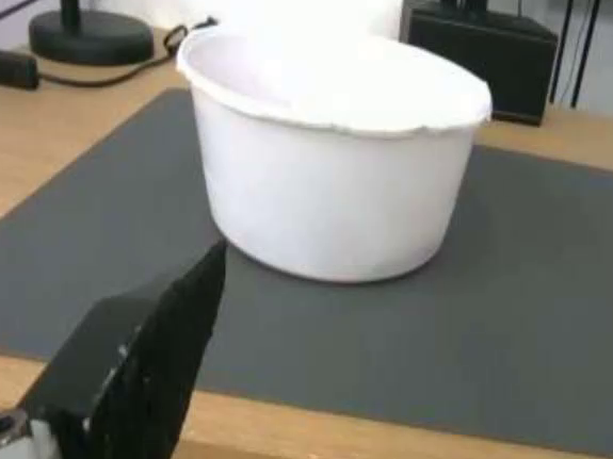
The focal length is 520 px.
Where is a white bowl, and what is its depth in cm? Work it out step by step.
Position in the image: (338, 167)
Edge pixels: (192, 102), (456, 198)
Apparent size = √((456 − 192)² + (198 − 102)²) = 281 px
Real size ≈ 18.8 cm
Distance = focal length × real size / apparent size = 520 × 18.8 / 281 = 34.8 cm
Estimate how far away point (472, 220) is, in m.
0.47
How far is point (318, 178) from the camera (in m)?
0.32
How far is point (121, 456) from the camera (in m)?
0.08
